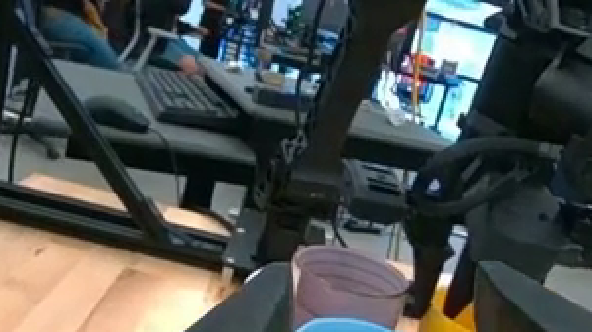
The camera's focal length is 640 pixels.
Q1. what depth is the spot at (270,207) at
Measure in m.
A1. roughly 0.750 m

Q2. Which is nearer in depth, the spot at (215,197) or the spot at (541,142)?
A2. the spot at (541,142)

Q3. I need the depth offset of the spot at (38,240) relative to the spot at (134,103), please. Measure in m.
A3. roughly -0.449 m

